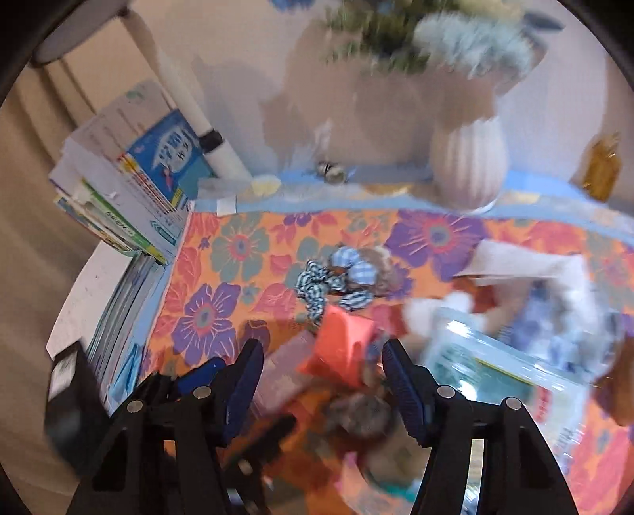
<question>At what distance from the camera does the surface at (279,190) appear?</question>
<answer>About 13.9 in.</answer>
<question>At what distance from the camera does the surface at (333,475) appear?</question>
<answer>About 5.9 in.</answer>
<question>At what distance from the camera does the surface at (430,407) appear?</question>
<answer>About 2.6 in.</answer>
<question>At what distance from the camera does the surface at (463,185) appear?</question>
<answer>About 8.0 in.</answer>
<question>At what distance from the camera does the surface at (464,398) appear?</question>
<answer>About 2.6 in.</answer>
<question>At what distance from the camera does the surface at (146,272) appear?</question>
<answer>About 13.8 in.</answer>
